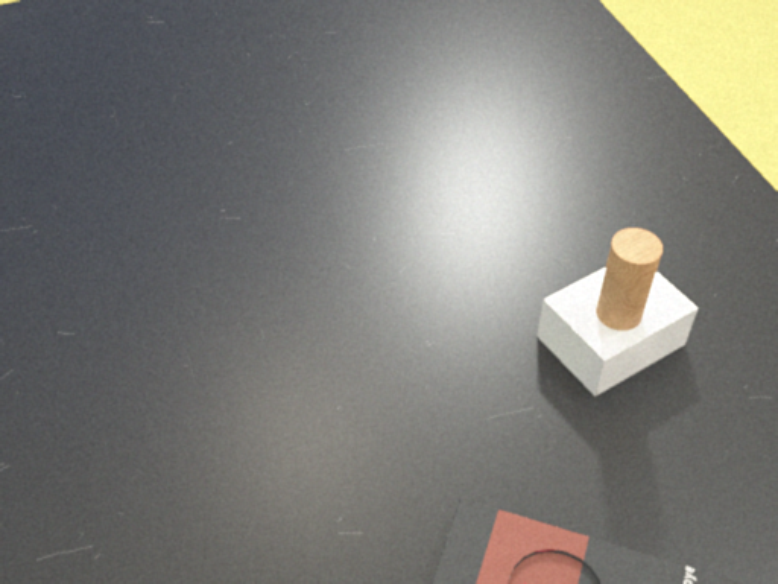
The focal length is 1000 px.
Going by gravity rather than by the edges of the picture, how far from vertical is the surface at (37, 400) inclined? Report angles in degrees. About 90 degrees.
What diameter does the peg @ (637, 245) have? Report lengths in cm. About 2.8 cm.
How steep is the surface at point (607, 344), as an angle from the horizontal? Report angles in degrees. About 0 degrees.
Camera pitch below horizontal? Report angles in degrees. About 48 degrees.
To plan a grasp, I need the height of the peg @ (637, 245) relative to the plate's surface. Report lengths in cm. About 5.8 cm.
